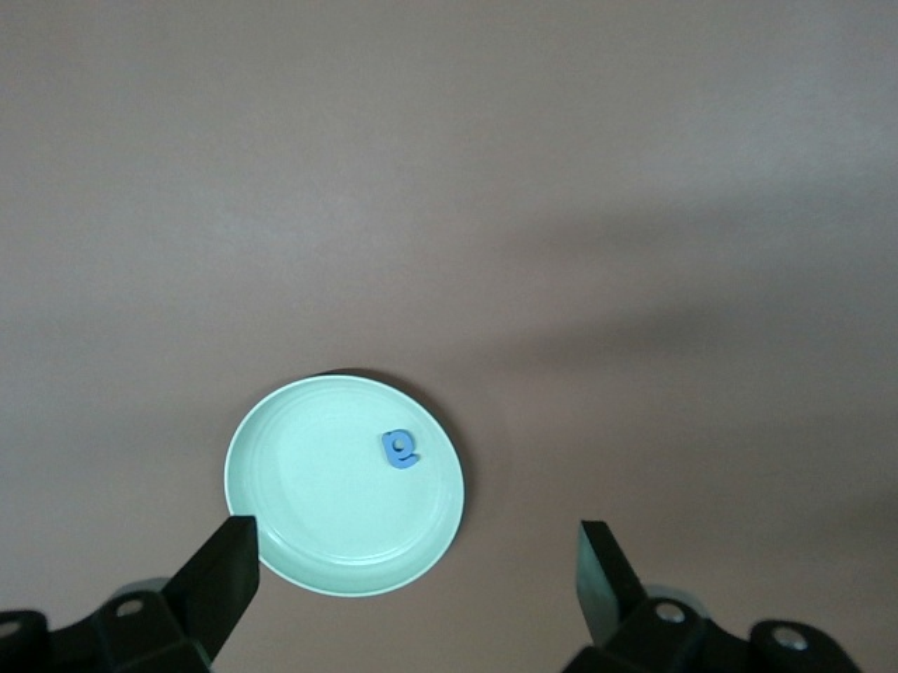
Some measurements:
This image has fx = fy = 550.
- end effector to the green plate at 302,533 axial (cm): 30.5
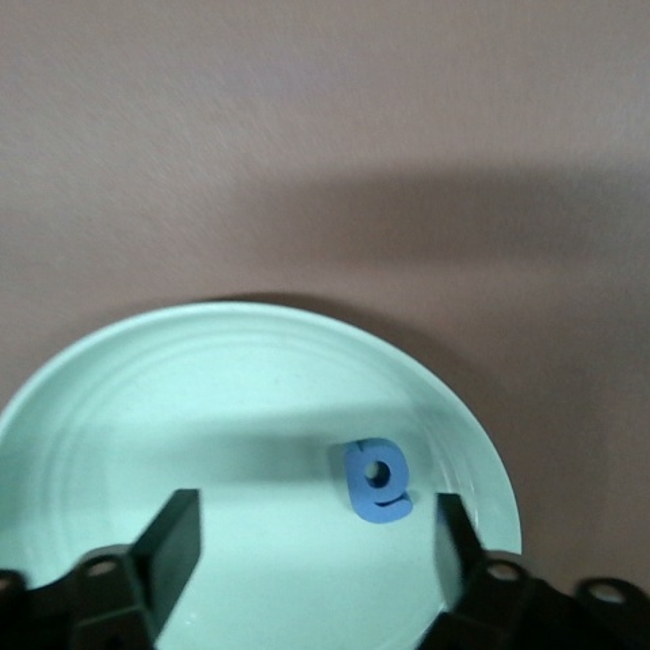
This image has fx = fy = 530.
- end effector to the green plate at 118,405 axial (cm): 3.5
